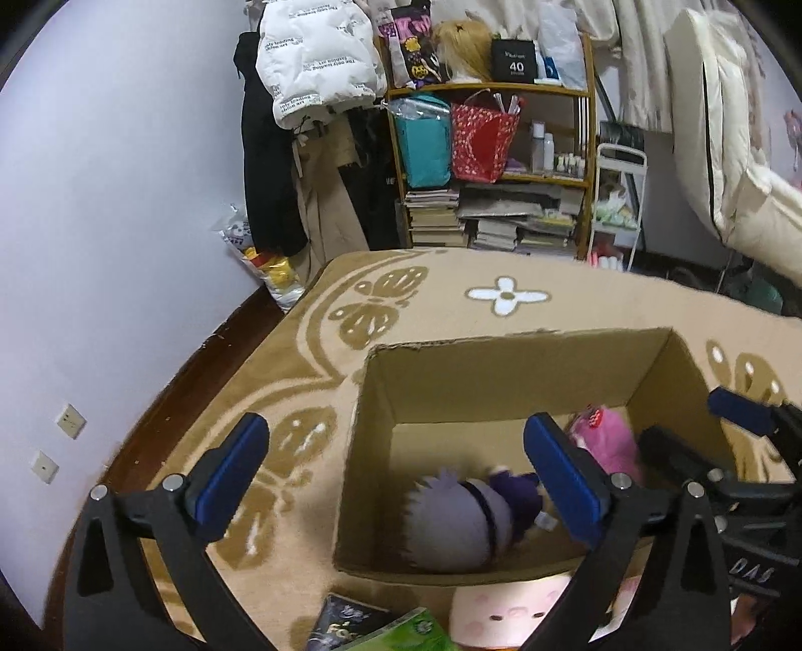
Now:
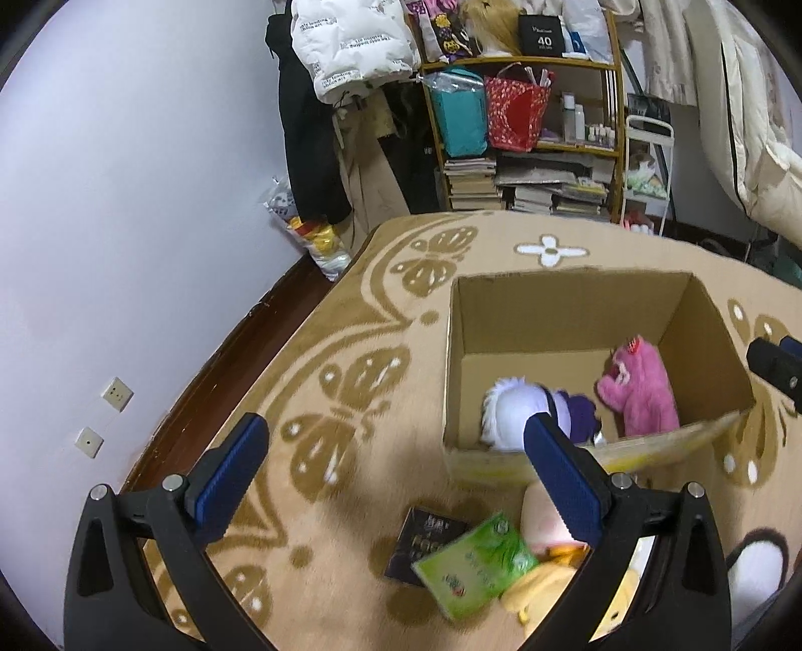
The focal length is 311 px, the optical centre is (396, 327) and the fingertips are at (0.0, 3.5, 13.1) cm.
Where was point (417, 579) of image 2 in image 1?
out of view
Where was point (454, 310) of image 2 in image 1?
[366, 387]
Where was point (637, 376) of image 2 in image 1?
[598, 454]
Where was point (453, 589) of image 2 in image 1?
out of view
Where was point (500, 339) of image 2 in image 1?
[436, 409]
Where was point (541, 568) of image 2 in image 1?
out of view
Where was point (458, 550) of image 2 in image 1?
[375, 646]
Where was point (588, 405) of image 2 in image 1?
[536, 489]
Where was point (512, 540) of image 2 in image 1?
[436, 639]
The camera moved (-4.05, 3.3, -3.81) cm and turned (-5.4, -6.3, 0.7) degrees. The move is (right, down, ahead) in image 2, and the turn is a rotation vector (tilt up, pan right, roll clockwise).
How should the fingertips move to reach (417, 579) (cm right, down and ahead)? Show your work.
Match in image 1: out of view, so can't triangulate
Estimated depth ~ 17.0 cm
Right of the camera ~ 1.5 cm
Down from the camera ~ 18.5 cm
Offset = (right, down, depth) - fingertips = (1.5, 18.5, 17.0) - (0.0, 3.5, 13.1) = (1.5, 15.0, 3.9) cm
Between the fingers? no
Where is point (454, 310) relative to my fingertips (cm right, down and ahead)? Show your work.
Match in image 1: (366, 387)
Lens distortion: small
Without the rotation = (366, 387) rotated by (5.4, 6.3, -0.7) degrees = (401, 357)
Disparity in x = 401 - 454 = -53 px
Pixels from centre = 401 - 396 = 5 px
Depth = (focal length * move right - pixels from centre * move ahead) / disparity = (311 * (-4.05) - 5 * (-3.81)) / (-53) = (-1259.55 - (-19.05)) / (-53) = -1240.5 / (-53) = 23.4 cm
Right of the camera = (x - centre x) * depth / focal length = (454 - 396) * 23.4 / 311 = 4.4 cm
Down from the camera = (y - centre y) * depth / focal length = (310 - 327) * 23.4 / 311 = -1.3 cm
Offset = (right, down, depth) - fingertips = (4.4, -1.3, 23.4) - (0.0, 3.5, 13.1) = (4.4, -4.8, 10.3) cm
Between the fingers? no
